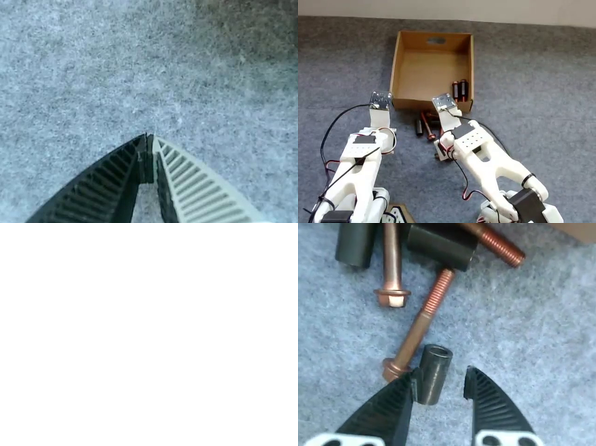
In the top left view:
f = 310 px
Determine the distance from point [31, 172] to point [66, 55]. Measure in m. No need to be exact. Tell me briefly.
Straight-line distance, point [31, 172] to point [66, 55]: 0.05 metres.
Kindly provide the distance between point [236, 33] and point [17, 31]. Measure in m. No need to be exact. Answer in a sentence.
Taking depth into account, point [236, 33] and point [17, 31] are 0.09 metres apart.
Estimate, in the real 3D scene, the distance from point [189, 136] to point [50, 95]. Measure in m. No need to be exact. Answer in a sentence.
The vector from point [189, 136] to point [50, 95] has a length of 0.06 metres.
Would you say point [50, 95] or point [96, 205] is farther from the camera? Answer in a sentence.
As for point [50, 95] and point [96, 205], the farther away is point [50, 95].
Estimate how far from the lens point [31, 172] is. Measure in m. No need to be exact. Answer in a sentence.
The camera sees point [31, 172] at a depth of 0.13 metres.
Quick one: depth of point [17, 31]? Measure in m. No need to be exact. Answer in a sentence.
Point [17, 31] is at a depth of 0.13 metres.
How far is point [236, 33] from where the picture was taken? Measure in m. No need to be exact. Answer in a sentence.
Point [236, 33] has a depth from the camera of 0.12 metres.
So how far away from us is point [189, 136] in this picture? Measure in m. No need to be exact. Answer in a sentence.
Measured from the camera, point [189, 136] is 0.13 metres away.
